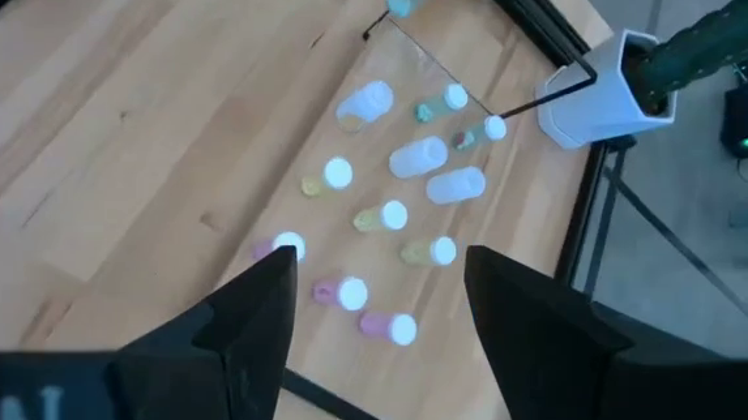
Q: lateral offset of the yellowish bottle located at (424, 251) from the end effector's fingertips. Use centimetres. Right by 7.5 cm.
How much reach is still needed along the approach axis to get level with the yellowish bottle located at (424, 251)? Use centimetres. About 27.9 cm.
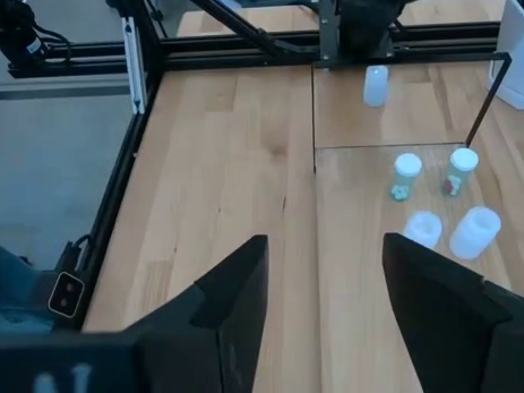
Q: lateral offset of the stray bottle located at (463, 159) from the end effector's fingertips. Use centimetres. Right by 16.7 cm.
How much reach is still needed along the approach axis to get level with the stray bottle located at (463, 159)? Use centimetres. About 28.2 cm.
